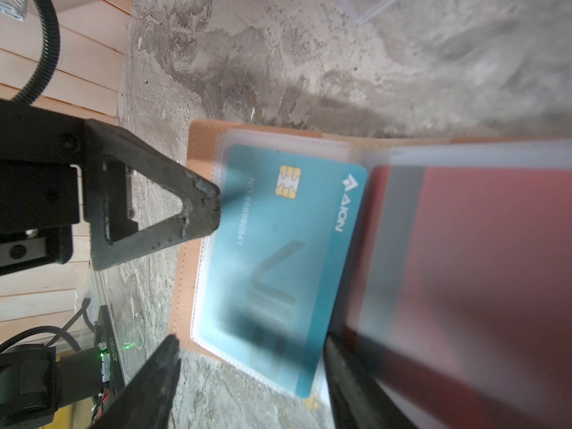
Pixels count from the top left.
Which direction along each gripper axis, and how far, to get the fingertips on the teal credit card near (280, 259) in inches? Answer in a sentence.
The fingertips will meet the teal credit card near (280, 259) after a gripper-frame move of 0.4 inches to the right, 1.2 inches up and 0.5 inches forward.

